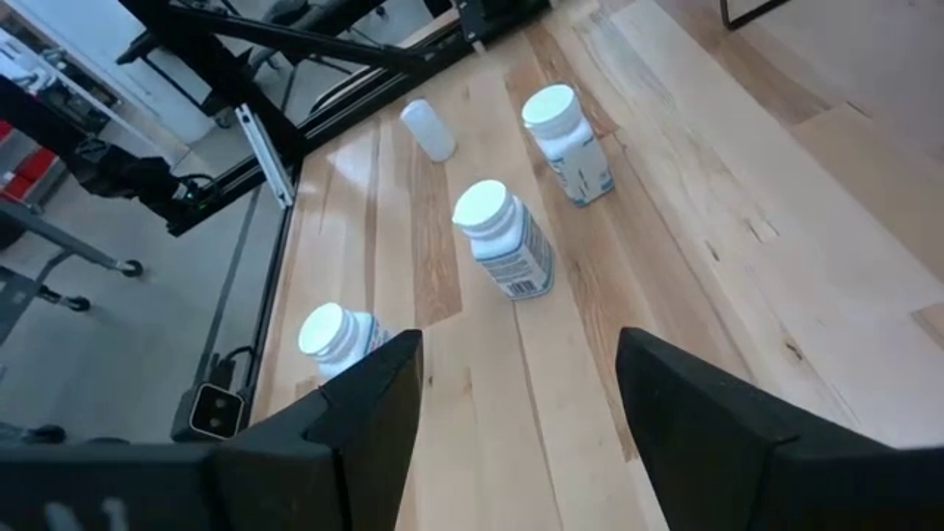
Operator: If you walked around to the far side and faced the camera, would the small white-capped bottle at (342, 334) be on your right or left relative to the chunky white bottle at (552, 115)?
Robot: Right
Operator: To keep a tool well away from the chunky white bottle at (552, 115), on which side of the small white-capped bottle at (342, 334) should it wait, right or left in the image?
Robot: Left
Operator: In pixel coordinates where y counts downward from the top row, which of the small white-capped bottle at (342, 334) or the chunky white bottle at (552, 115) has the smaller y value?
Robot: The chunky white bottle
